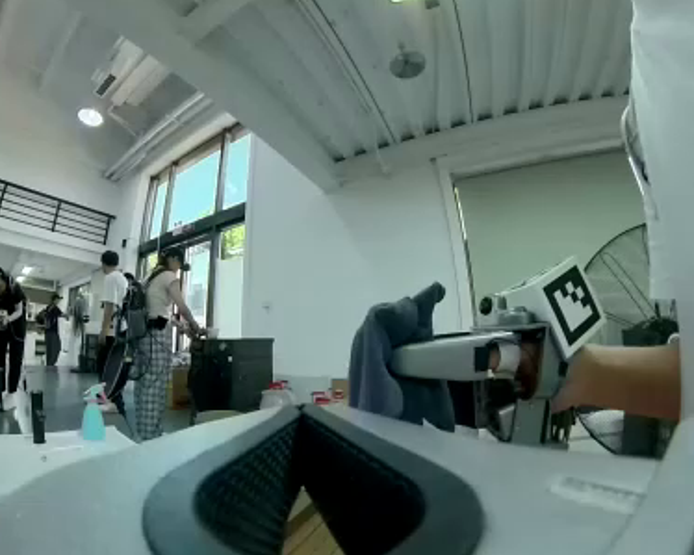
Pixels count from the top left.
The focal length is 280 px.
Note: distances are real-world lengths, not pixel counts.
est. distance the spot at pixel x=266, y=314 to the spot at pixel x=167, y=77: 4.5 metres.
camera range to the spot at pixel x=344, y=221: 2.8 metres.
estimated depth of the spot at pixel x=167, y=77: 3.6 metres.
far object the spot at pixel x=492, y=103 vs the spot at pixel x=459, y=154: The spot at pixel x=459, y=154.
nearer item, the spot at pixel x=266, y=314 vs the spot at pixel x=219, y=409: The spot at pixel x=219, y=409.
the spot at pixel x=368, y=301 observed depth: 2.6 metres.
